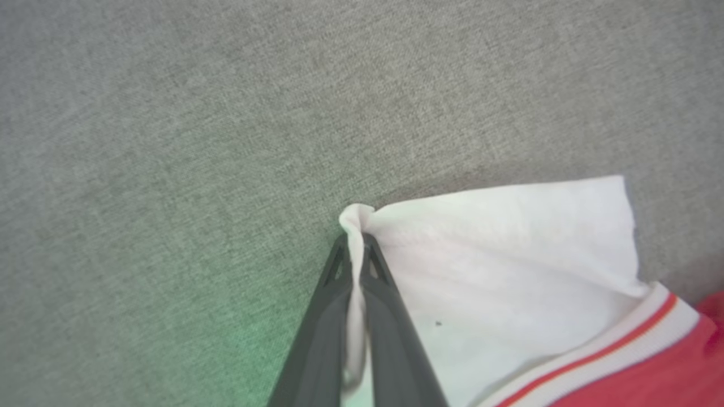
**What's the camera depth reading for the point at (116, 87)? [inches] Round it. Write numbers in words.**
Four inches.

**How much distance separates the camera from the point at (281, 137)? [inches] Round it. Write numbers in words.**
Four inches.

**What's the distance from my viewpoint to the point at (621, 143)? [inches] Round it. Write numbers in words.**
Four inches.

